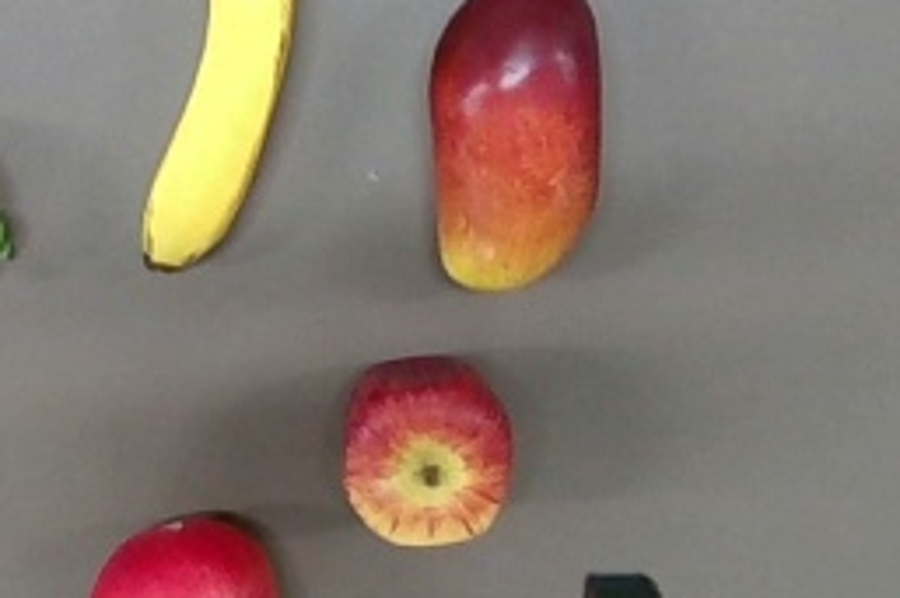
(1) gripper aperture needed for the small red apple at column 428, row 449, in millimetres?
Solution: 62 mm
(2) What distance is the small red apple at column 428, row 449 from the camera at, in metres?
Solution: Somewhere near 0.493 m.
